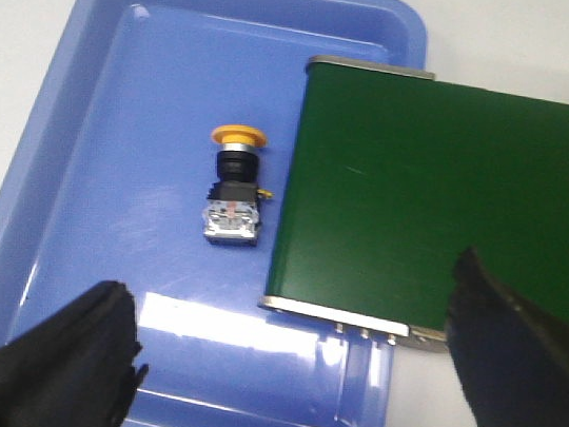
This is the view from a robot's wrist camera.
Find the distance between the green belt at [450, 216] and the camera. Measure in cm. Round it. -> 29 cm
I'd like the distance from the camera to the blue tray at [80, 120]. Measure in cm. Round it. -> 38 cm
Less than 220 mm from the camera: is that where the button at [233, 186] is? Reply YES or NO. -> NO
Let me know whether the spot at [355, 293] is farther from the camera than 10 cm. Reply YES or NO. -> YES
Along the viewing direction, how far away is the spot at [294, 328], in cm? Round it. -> 34 cm
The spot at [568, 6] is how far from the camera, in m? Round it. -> 0.41 m
